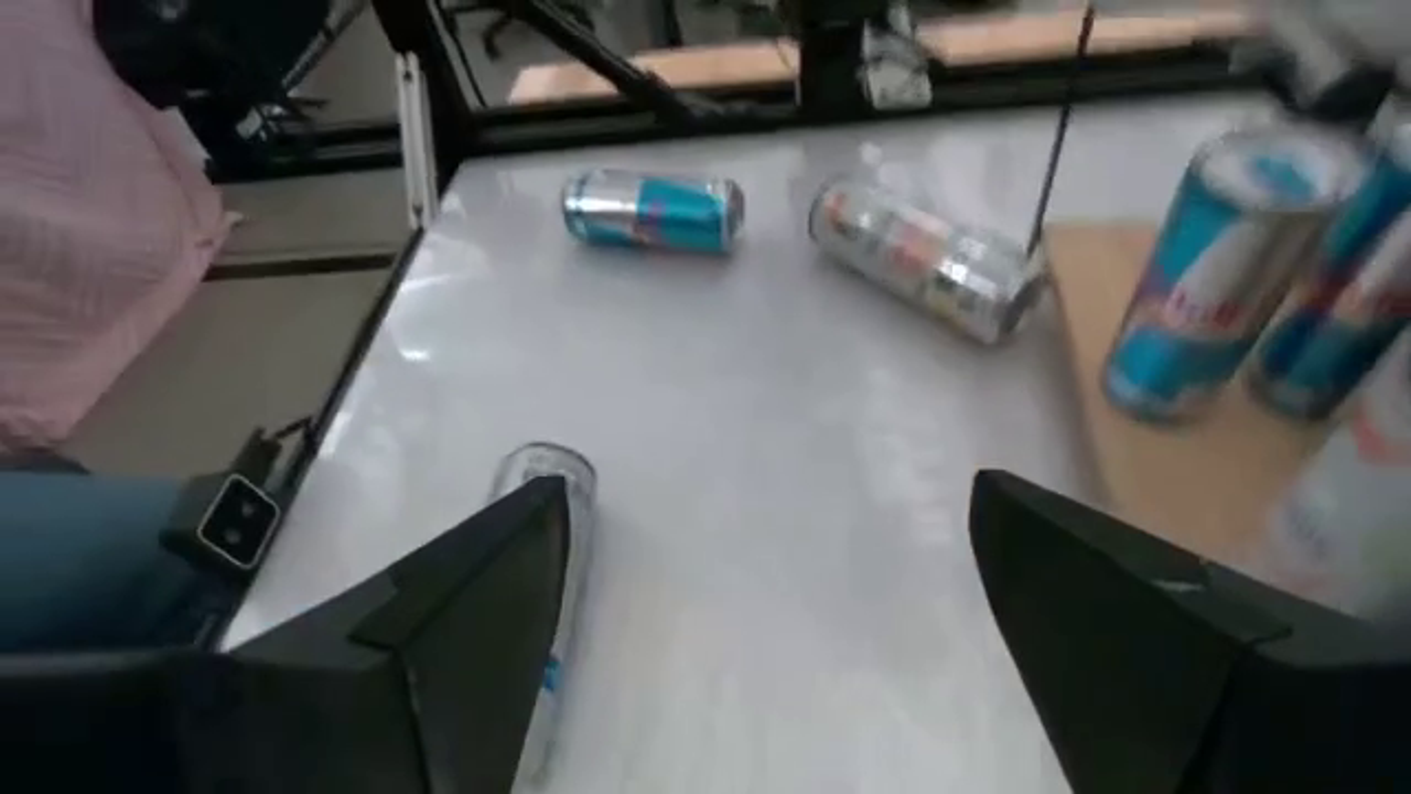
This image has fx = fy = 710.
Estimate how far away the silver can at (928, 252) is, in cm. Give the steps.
Actual span ≈ 15.9 cm
Endpoints: (822, 192), (1029, 310)
Span in the image = √((1029 - 822)² + (310 - 192)²) = 238 px
Distance = focal length × actual span / span in the image = 710 × 15.9 / 238 = 47.4 cm
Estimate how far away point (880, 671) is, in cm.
33.7
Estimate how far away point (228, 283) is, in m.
2.141
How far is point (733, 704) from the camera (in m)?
0.337
